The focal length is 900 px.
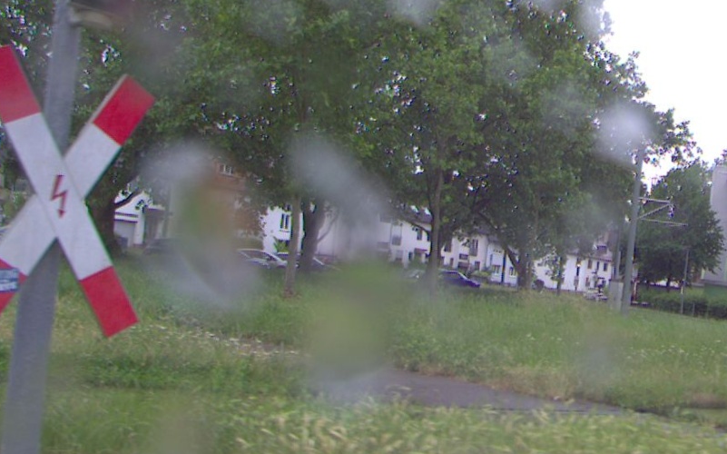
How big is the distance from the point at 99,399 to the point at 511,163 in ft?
105

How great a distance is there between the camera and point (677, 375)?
11953 millimetres

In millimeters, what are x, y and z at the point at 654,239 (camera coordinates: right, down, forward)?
(22649, 817, 67341)

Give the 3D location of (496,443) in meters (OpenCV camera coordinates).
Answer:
(1.04, 1.62, 6.85)

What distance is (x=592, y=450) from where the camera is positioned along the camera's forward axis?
6086 mm

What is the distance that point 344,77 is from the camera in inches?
748

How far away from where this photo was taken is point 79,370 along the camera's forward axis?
29.0 ft

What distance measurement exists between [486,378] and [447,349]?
131 centimetres

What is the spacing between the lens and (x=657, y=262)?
68340 millimetres

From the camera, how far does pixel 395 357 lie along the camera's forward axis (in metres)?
12.7

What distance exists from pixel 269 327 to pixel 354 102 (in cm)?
834

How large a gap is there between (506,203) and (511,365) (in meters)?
34.3

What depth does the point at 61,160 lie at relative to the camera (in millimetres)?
4561

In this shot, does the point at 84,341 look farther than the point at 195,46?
No

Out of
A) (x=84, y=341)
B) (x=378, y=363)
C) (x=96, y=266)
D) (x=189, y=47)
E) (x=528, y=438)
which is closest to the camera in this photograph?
(x=96, y=266)

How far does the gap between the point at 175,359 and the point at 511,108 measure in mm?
26322

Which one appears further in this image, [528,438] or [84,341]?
[84,341]

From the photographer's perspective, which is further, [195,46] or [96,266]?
[195,46]

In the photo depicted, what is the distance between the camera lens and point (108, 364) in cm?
924

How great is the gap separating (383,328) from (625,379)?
3.86m

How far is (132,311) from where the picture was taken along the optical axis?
15.4ft

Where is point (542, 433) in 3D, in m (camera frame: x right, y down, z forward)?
(1.21, 1.35, 5.90)

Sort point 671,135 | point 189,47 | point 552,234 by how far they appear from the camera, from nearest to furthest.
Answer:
point 189,47
point 552,234
point 671,135
